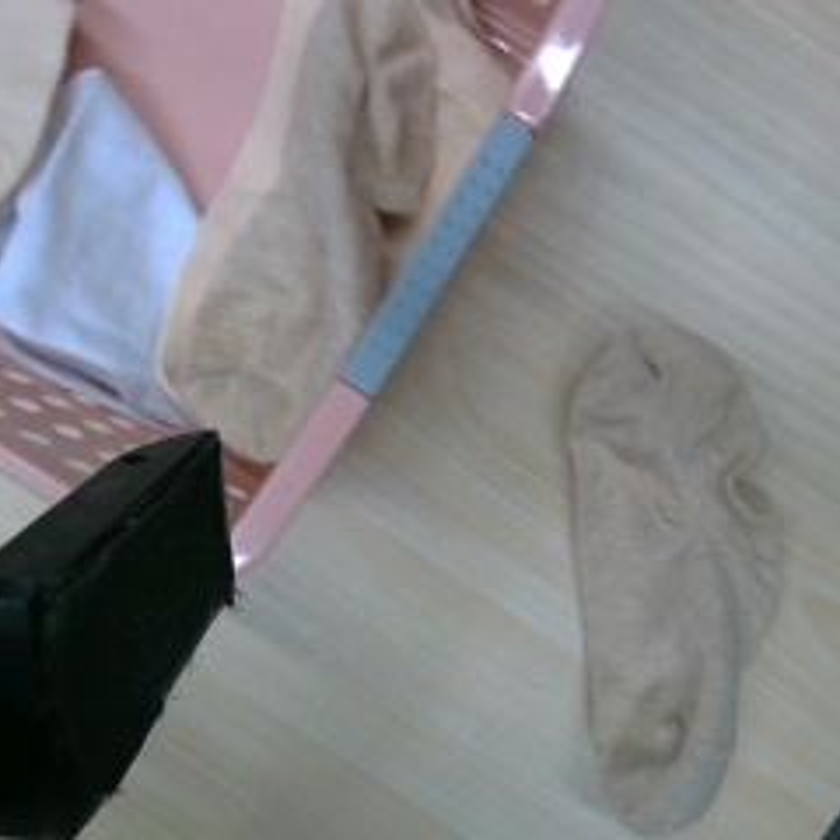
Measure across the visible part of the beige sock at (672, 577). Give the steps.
Physical size ≈ 7.3 cm
Endpoints: (580, 584), (779, 571)
Apparent size = √((779 − 580)² + (584 − 571)²) = 199 px
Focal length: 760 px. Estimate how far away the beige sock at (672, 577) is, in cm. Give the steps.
Depth = focal length × physical size ÷ apparent size = 760 × 7.3 ÷ 199 = 27.9 cm
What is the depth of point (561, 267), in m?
0.276
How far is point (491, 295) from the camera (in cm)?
27.7
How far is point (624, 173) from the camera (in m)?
0.274
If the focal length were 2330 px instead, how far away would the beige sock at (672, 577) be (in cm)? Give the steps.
Depth = focal length × physical size ÷ apparent size = 2330 × 7.3 ÷ 199 = 85.5 cm
